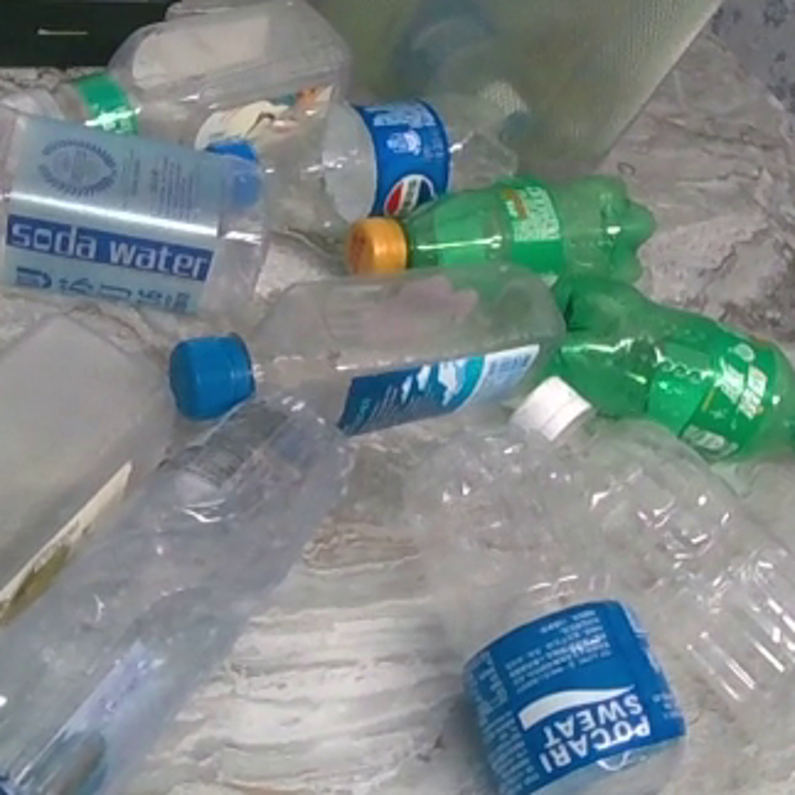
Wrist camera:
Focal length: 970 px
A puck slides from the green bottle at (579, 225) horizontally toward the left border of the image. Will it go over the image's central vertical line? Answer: Yes.
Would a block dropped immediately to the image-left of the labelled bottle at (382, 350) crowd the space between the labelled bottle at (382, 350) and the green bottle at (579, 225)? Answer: No.
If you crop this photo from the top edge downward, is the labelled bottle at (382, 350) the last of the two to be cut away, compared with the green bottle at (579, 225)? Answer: Yes.
